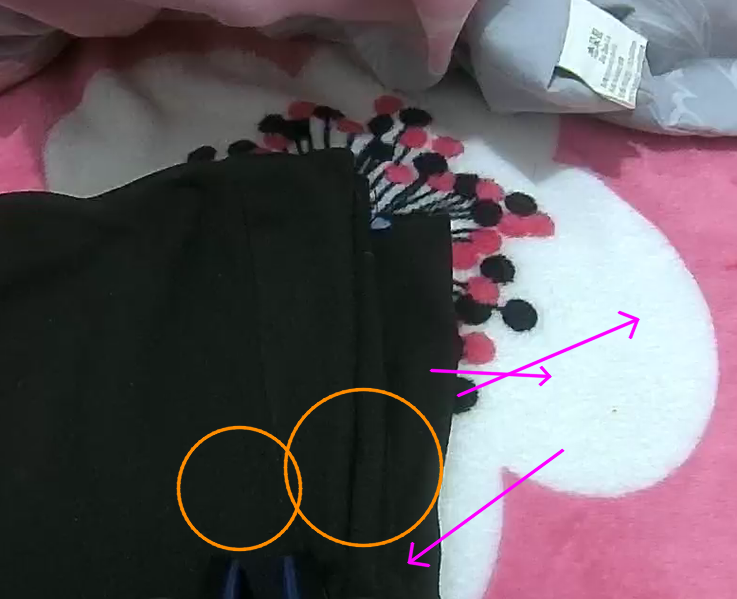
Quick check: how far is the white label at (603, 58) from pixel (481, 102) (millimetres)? 52
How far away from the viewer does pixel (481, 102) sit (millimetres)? 251
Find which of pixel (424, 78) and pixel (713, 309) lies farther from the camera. pixel (424, 78)
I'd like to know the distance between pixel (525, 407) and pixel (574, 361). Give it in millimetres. 21
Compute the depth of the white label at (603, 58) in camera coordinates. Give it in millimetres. 214
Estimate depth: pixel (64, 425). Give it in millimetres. 169
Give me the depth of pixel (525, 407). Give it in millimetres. 191
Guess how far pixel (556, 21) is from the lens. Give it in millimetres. 212
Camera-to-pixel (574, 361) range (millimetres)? 197
